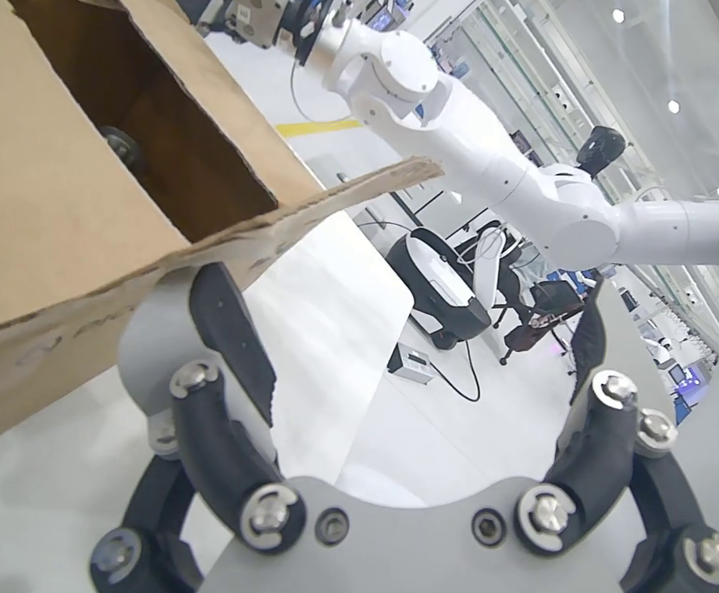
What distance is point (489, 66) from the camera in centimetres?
545.3

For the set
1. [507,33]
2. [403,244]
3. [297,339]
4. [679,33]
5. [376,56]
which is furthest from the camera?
[507,33]

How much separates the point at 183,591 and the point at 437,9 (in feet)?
19.366

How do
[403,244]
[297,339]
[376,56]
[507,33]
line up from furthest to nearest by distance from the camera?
[507,33] > [403,244] > [297,339] > [376,56]

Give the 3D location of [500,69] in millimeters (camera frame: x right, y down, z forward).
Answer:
(2229, -3633, 5423)

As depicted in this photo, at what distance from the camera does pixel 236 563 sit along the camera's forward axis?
62mm

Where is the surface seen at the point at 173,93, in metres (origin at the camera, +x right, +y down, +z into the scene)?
(-0.193, -0.209, 0.386)

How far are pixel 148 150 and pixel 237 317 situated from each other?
40.6cm

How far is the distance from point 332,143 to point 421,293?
1.526 meters

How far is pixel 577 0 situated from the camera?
457.7cm

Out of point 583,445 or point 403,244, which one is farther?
point 403,244

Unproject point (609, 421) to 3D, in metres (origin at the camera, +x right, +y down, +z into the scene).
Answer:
(0.051, 0.026, 0.073)

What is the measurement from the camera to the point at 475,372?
2307 millimetres

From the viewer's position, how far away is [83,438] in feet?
0.902

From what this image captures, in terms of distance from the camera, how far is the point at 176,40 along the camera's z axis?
302 millimetres

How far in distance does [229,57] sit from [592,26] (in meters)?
5.394

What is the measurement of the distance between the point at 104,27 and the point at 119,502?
363mm

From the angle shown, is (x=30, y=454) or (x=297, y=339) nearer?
(x=30, y=454)

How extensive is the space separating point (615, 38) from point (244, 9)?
6676 mm

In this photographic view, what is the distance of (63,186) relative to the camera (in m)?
0.168

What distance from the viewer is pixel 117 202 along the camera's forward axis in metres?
0.186

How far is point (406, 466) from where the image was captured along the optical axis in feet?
4.476

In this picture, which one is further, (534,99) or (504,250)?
(534,99)
